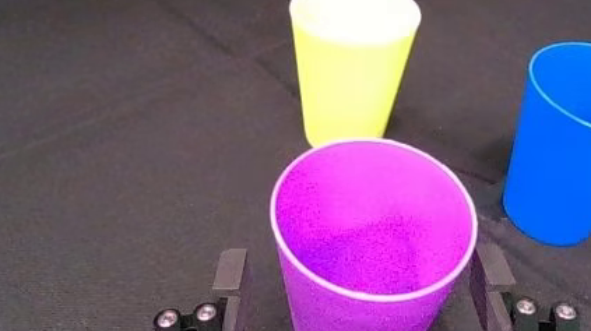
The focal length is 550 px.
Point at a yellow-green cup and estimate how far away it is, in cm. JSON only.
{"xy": [352, 42], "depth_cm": 24.2}
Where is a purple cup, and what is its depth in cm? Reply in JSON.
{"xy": [373, 221], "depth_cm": 19.1}
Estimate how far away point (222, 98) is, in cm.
33.9
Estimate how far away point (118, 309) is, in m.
0.227
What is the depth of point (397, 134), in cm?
32.1
